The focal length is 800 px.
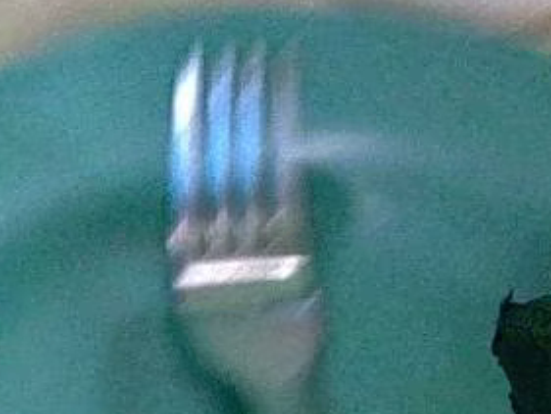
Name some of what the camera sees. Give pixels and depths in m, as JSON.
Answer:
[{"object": "silver fork", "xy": [238, 220], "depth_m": 0.137}]

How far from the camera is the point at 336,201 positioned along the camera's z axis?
145 millimetres

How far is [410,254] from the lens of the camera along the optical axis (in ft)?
0.478

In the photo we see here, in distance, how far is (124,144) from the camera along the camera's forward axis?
136 millimetres

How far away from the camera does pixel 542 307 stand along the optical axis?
0.311ft

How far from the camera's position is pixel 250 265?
13.5 centimetres

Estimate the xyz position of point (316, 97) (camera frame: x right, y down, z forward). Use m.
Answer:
(0.007, -0.020, 0.146)

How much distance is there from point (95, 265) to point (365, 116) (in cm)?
5.5

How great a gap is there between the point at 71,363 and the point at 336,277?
0.159ft

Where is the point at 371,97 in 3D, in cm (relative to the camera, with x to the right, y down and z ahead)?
(1.7, -2.0, 14.7)

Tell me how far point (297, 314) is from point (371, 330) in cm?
1.4

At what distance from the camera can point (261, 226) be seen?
0.451 feet

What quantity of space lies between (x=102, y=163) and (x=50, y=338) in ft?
0.101

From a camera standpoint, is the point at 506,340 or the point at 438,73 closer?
the point at 506,340

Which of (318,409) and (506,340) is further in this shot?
(318,409)

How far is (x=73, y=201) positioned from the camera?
13.3cm

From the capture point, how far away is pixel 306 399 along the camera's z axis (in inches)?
5.09
